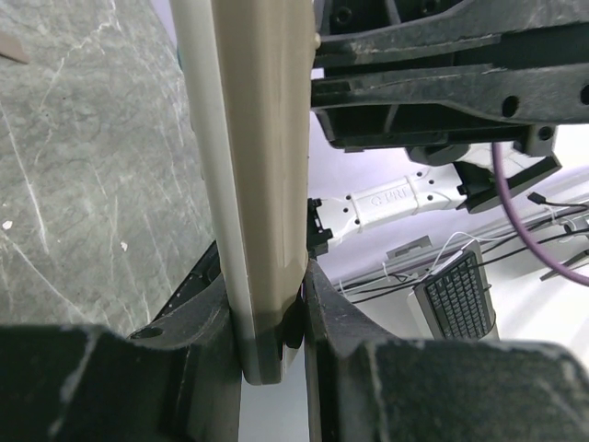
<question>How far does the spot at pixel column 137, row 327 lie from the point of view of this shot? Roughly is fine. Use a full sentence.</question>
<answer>The spot at pixel column 137, row 327 is at a depth of 0.32 meters.</answer>
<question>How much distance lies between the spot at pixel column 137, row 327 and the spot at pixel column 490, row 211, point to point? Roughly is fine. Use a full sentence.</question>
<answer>The spot at pixel column 490, row 211 lies at a distance from the spot at pixel column 137, row 327 of about 0.75 meters.</answer>
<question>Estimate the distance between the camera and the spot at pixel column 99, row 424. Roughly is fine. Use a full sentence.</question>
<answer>The distance between the camera and the spot at pixel column 99, row 424 comes out to 0.03 meters.</answer>
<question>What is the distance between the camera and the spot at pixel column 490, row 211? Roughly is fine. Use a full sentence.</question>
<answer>The z-distance from the camera to the spot at pixel column 490, row 211 is 0.79 meters.</answer>
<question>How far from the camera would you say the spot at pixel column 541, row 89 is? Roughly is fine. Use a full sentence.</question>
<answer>The spot at pixel column 541, row 89 lies at roughly 0.12 meters from the camera.</answer>
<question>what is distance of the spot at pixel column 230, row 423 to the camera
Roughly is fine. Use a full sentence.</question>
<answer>In this image, the depth of the spot at pixel column 230, row 423 is roughly 0.09 meters.</answer>
